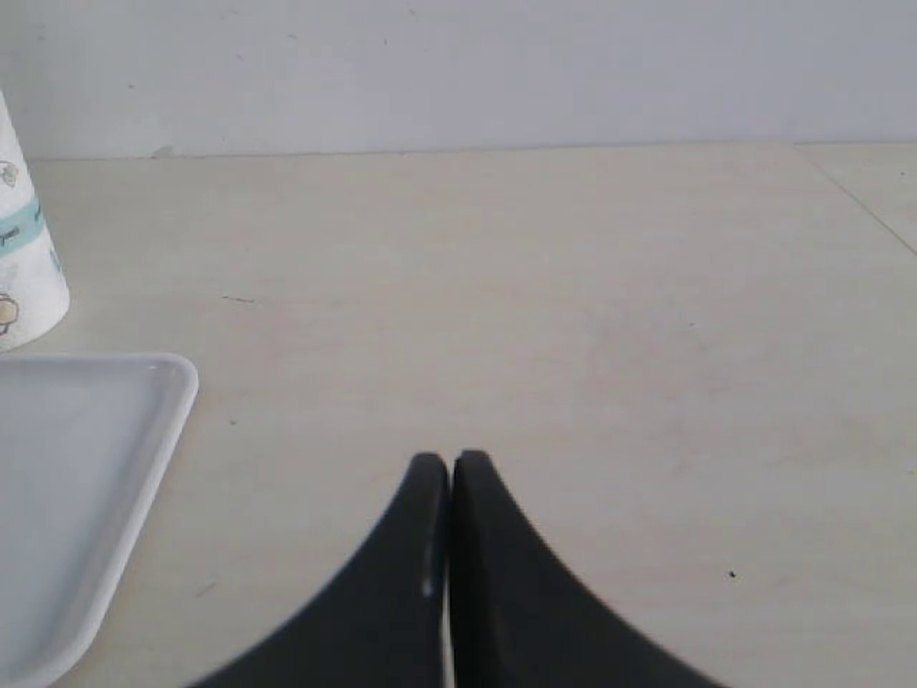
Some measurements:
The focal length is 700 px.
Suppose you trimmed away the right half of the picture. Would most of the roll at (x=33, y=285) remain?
yes

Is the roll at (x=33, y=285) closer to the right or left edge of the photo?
left

